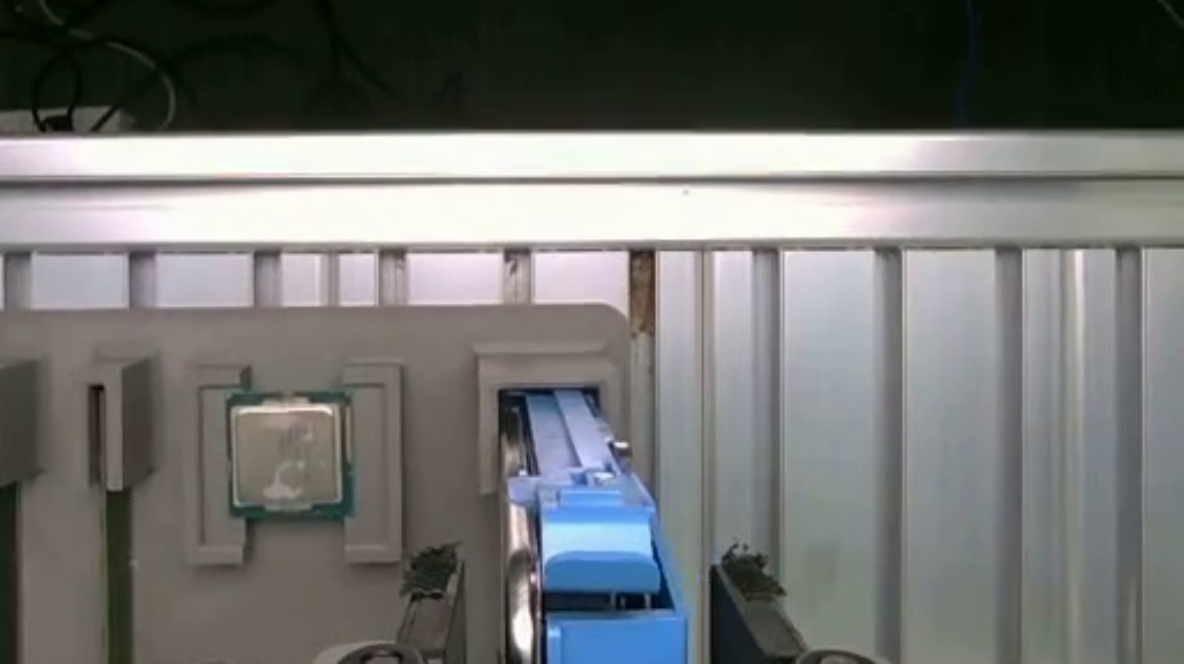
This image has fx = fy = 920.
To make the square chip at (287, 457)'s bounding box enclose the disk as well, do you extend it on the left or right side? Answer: right
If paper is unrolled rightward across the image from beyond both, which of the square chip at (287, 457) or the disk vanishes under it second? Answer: the disk
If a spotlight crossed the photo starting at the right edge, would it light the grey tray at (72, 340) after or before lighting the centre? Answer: after
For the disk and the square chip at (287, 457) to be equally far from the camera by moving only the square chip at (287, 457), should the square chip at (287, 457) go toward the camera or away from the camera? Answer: toward the camera
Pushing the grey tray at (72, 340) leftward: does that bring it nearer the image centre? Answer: no
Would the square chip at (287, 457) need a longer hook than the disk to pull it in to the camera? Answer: yes
